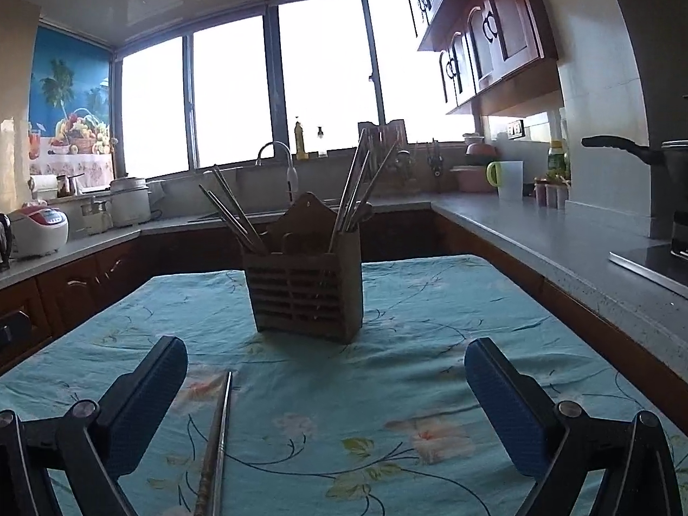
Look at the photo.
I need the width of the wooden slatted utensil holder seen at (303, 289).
156 millimeters
